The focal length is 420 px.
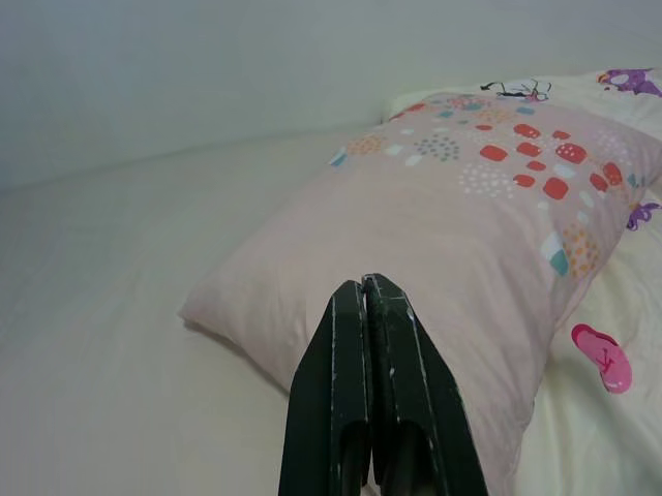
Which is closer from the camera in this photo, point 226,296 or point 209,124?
point 226,296

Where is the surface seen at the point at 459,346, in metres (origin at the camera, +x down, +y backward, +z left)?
(0.082, -0.331, -0.098)

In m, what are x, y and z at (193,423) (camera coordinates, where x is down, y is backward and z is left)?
(0.193, -0.445, 0.153)

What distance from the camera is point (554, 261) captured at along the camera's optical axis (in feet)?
1.28

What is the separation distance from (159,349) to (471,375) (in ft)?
1.29

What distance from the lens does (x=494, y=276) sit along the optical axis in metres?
0.37

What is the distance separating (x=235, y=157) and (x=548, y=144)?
2.020 ft

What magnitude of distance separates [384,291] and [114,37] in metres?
0.96

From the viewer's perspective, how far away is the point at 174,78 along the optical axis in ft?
2.86

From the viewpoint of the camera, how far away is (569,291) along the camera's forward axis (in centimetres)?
40.2

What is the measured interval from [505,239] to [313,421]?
0.36 metres

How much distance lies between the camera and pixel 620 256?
517 mm

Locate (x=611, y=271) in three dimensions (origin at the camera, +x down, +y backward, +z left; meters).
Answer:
(0.033, -0.501, -0.333)

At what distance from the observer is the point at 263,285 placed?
16.32 inches

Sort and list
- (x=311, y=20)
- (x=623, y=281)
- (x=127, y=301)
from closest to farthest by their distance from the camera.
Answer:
(x=623, y=281) → (x=127, y=301) → (x=311, y=20)

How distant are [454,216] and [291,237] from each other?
0.17m

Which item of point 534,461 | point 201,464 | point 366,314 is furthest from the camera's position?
point 201,464

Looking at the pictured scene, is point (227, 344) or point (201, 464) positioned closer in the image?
point (201, 464)

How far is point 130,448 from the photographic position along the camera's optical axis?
440 millimetres

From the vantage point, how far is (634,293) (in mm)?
473

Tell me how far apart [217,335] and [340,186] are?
24.1cm

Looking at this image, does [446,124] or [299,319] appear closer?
[299,319]

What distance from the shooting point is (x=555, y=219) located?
0.41 meters
